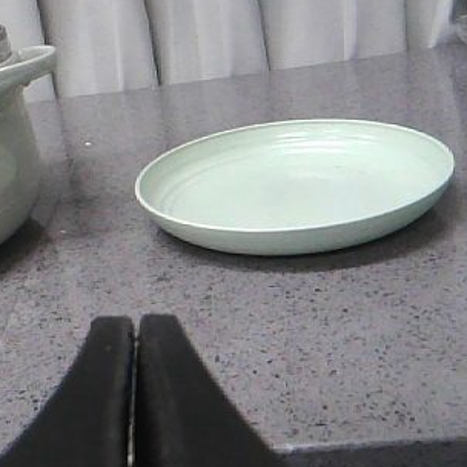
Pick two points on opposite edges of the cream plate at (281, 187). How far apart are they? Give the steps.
True size ≈ 18.8 cm
Edge pixels: (135, 187), (444, 187)
Apparent size = 444 − 135 = 309 px
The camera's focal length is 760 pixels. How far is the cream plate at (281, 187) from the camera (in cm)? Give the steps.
Depth = focal length × true size / apparent size = 760 × 18.8 / 309 = 46.2 cm
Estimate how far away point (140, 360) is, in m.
0.100
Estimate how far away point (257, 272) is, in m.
0.421
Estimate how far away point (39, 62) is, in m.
0.450
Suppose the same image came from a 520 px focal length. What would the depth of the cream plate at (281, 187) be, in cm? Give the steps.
Depth = focal length × true size / apparent size = 520 × 18.8 / 309 = 31.6 cm
